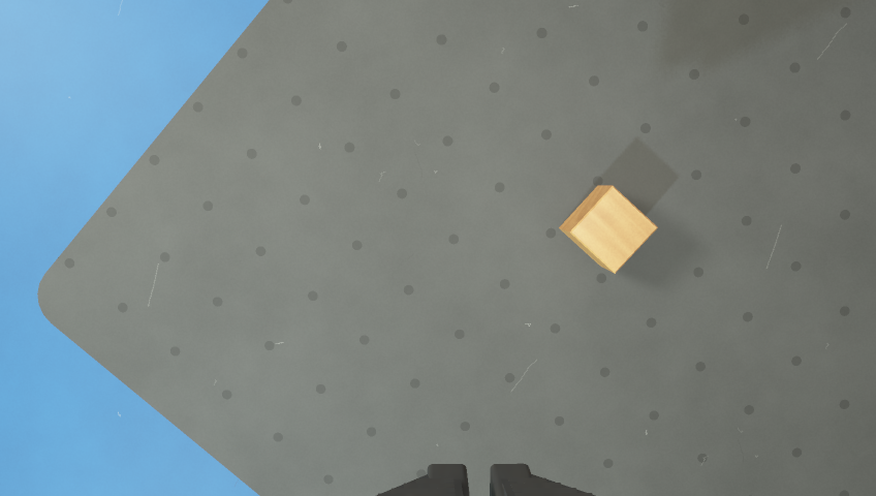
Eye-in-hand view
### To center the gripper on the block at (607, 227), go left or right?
right

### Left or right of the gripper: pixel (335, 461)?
left

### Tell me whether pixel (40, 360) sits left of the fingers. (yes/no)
Yes

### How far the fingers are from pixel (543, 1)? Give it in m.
0.201

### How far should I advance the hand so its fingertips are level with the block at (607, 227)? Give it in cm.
11.2

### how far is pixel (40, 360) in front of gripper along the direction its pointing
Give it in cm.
14.0

